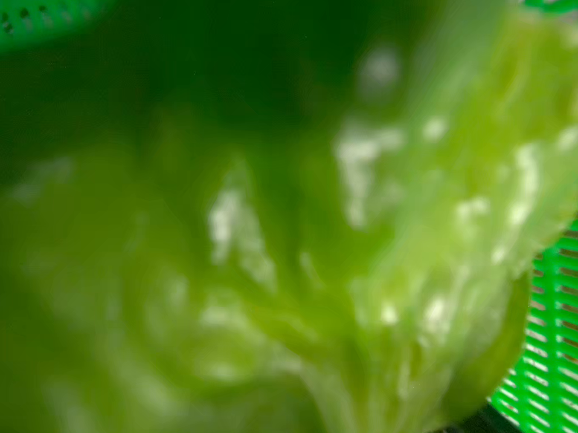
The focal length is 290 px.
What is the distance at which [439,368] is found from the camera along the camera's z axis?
4.02 inches

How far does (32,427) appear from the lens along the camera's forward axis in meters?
0.098

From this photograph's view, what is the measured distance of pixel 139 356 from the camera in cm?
10.8

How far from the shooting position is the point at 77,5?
105 millimetres

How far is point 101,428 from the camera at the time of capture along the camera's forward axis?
7.9cm
